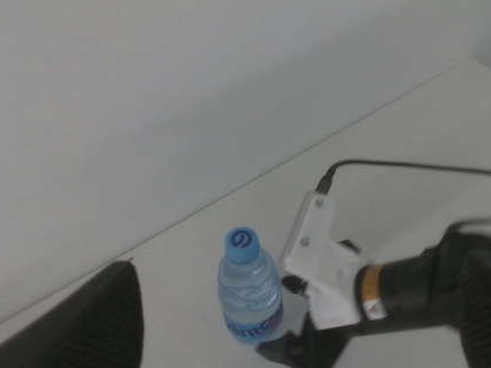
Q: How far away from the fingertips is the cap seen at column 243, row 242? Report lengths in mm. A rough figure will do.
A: ~376 millimeters
